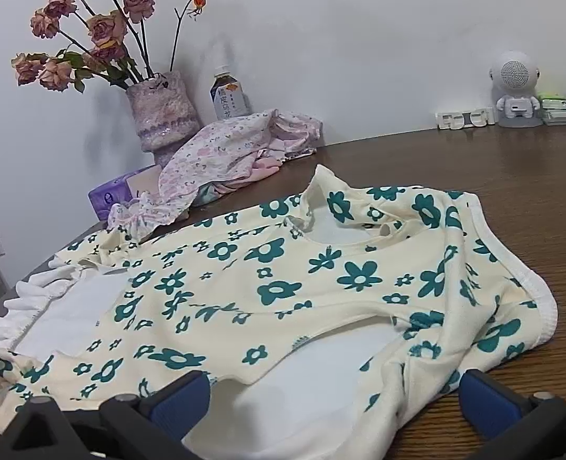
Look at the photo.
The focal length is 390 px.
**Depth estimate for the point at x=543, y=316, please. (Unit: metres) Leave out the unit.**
0.150

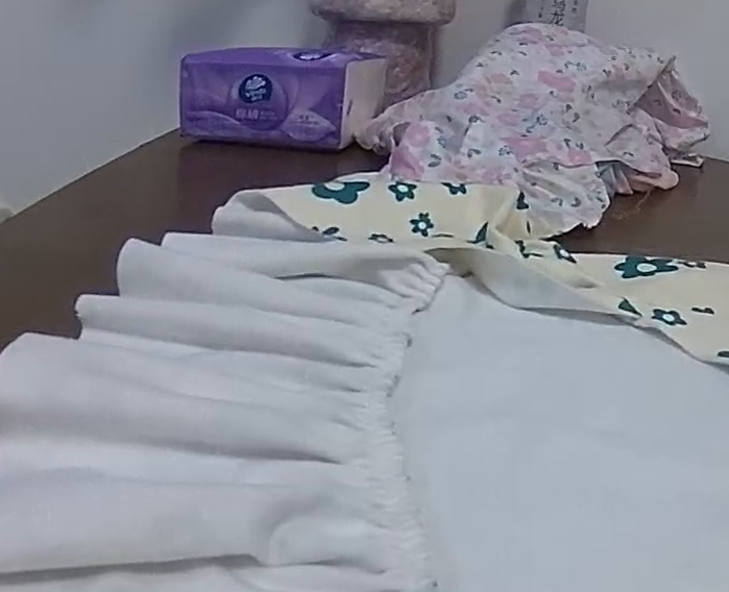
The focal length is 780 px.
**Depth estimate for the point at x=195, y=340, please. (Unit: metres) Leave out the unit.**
0.283

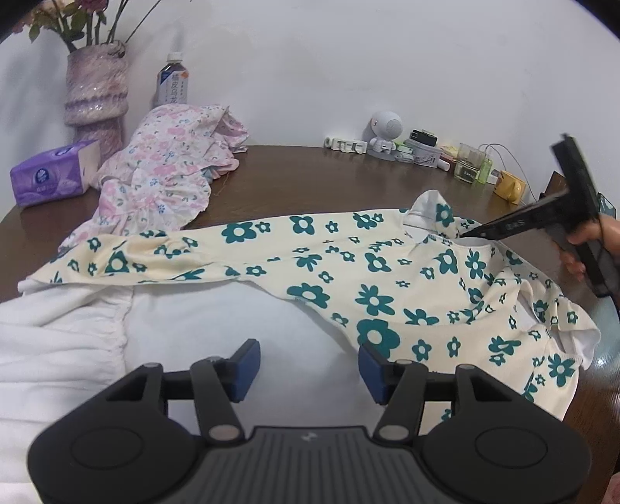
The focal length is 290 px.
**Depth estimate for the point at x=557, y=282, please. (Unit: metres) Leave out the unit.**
0.343

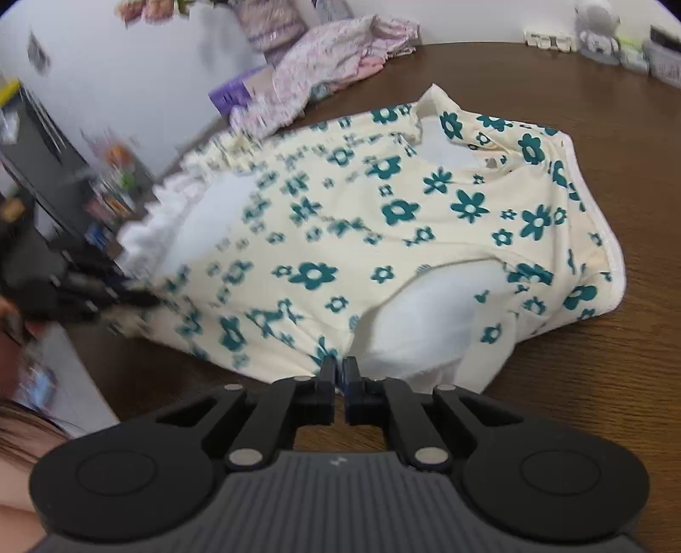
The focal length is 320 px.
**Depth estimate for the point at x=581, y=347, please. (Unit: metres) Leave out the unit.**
0.141

